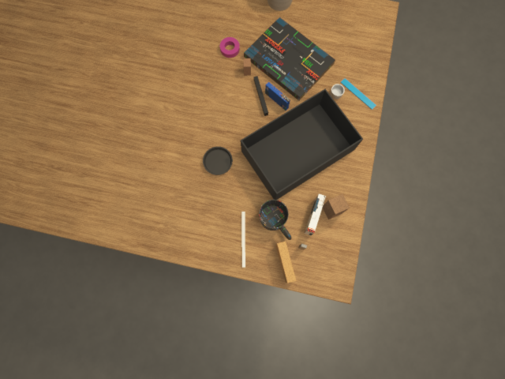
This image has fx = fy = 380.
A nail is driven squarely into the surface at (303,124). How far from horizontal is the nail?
90 deg

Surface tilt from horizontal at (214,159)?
0 deg

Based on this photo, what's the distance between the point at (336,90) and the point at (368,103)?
10.7 centimeters

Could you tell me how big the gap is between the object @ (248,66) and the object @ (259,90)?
1.8 centimeters

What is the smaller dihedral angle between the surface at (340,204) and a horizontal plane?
0 deg

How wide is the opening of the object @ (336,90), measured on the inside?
3.5 centimeters

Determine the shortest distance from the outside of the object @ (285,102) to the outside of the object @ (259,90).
0.9 centimeters

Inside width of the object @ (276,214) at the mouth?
7.5 centimeters

